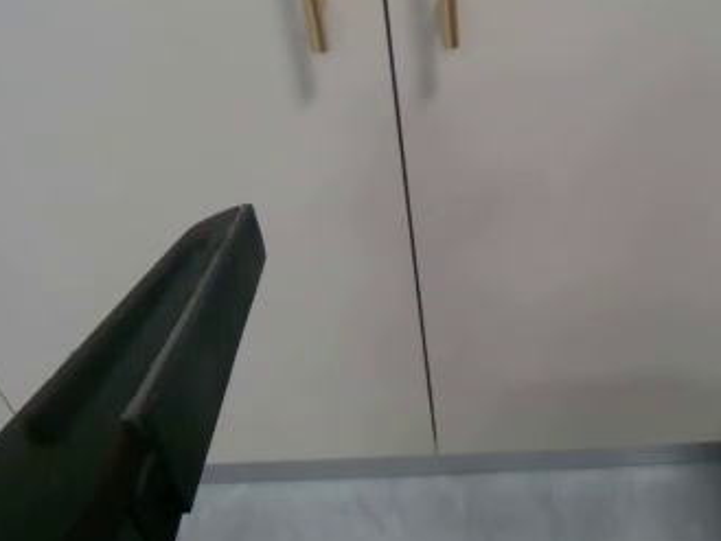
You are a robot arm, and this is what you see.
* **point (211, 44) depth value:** 48.0 centimeters
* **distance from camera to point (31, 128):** 53.3 centimeters
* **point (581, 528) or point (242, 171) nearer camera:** point (242, 171)
